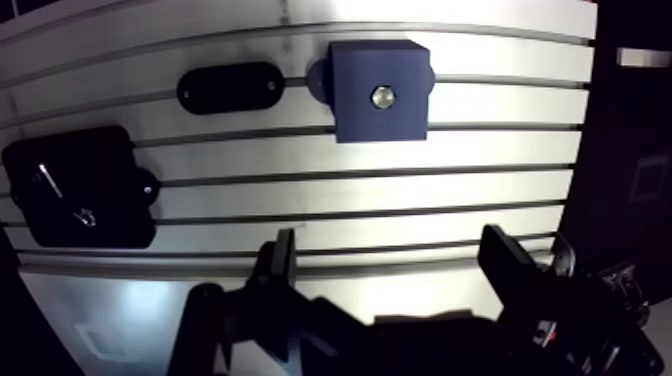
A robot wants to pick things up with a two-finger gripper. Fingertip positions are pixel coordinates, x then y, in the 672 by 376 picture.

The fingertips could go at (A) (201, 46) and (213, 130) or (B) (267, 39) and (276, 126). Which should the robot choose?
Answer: A

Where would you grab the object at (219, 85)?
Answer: [[224, 54], [239, 118]]

